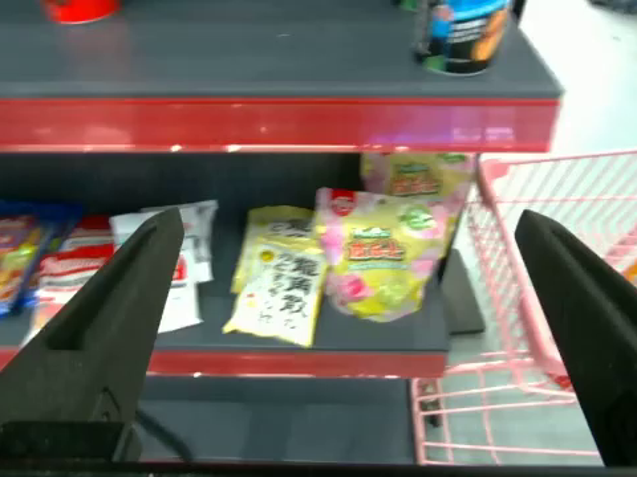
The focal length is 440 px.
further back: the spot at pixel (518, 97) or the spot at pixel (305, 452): the spot at pixel (305, 452)
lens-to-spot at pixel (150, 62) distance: 38.1 cm
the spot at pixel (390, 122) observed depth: 34.2 cm
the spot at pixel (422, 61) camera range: 36.4 cm
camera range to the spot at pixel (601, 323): 8.7 cm
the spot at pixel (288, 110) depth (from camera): 34.0 cm
